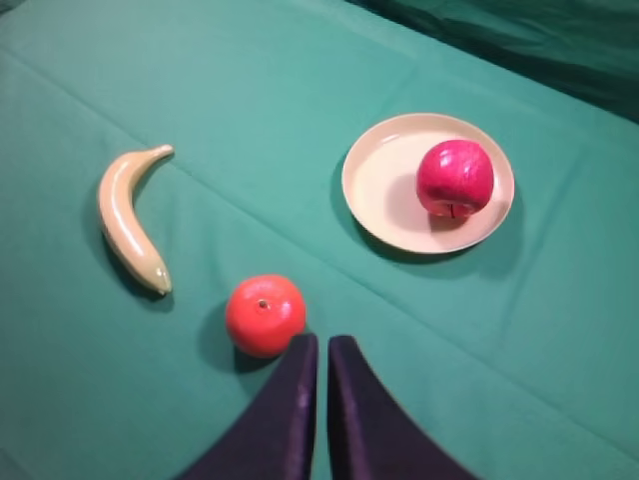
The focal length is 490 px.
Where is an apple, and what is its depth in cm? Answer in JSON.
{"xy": [455, 177], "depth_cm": 43.9}
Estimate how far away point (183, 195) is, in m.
0.551
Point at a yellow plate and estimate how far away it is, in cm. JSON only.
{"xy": [384, 190], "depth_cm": 53.3}
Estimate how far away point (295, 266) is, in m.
0.500
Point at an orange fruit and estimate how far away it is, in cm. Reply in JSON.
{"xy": [264, 314], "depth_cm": 40.5}
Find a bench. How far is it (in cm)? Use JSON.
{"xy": [519, 350], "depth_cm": 44.8}
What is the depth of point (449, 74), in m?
0.612
